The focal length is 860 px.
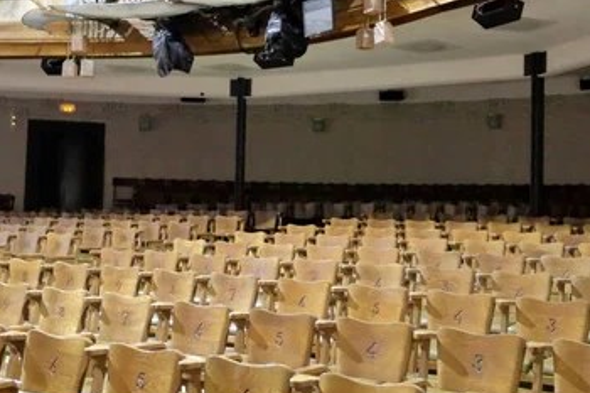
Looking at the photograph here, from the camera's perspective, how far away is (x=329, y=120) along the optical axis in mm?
14930

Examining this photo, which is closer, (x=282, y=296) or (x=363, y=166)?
(x=282, y=296)

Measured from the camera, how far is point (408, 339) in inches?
143

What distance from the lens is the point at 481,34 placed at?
905 centimetres

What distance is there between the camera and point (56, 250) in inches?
317

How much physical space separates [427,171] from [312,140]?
85.4 inches

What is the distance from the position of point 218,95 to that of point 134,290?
7.40m

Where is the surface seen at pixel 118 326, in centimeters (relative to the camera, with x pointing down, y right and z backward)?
(68, -91, -450)

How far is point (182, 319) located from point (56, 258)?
394 cm

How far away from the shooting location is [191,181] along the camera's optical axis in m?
15.1

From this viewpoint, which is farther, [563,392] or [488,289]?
[488,289]

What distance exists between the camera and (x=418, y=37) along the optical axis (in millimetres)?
9256

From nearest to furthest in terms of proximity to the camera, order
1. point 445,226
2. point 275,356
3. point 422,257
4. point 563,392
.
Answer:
point 563,392 → point 275,356 → point 422,257 → point 445,226

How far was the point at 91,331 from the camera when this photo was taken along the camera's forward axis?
17.6 ft

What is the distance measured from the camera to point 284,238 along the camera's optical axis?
7823 mm

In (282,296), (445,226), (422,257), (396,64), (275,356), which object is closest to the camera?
(275,356)

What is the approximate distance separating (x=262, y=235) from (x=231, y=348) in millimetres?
2503

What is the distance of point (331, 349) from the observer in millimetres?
4634

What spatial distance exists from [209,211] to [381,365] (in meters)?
8.97

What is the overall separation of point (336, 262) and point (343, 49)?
4.62m

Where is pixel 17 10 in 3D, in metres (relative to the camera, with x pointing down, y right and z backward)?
(-2.20, -3.28, -10.40)

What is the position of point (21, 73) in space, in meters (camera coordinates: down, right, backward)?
(-1.75, -3.88, -12.42)
